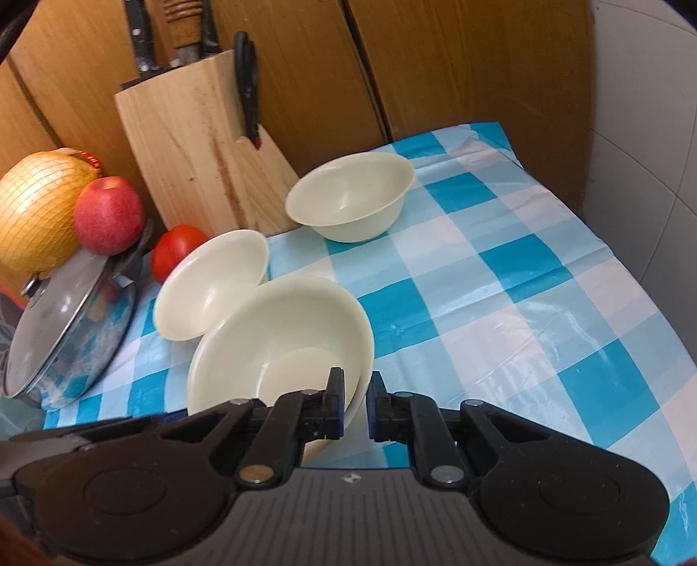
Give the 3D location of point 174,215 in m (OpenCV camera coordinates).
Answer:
(-0.193, -0.095, 0.308)

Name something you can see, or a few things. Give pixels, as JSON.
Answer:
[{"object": "netted yellow fruit", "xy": [41, 209]}]

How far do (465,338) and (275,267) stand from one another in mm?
185

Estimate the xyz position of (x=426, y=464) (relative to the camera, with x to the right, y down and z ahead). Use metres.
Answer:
(0.015, 0.033, 0.059)

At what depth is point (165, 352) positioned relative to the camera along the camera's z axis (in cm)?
27.5

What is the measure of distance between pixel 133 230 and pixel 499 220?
346 mm

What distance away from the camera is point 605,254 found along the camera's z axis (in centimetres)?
19.9

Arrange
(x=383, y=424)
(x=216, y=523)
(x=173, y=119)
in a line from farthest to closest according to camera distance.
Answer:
(x=173, y=119), (x=383, y=424), (x=216, y=523)

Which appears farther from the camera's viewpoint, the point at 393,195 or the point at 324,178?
the point at 324,178

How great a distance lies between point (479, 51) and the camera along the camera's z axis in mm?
290

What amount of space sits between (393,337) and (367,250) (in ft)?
0.31

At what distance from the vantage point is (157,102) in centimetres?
21.0

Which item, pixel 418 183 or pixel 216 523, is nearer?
pixel 216 523

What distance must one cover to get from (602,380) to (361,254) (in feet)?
0.69

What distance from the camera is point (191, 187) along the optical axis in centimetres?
28.5

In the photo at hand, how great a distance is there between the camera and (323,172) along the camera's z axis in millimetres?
304

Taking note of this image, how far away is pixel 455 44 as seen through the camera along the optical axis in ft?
0.93

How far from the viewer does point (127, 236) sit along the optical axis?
262 millimetres
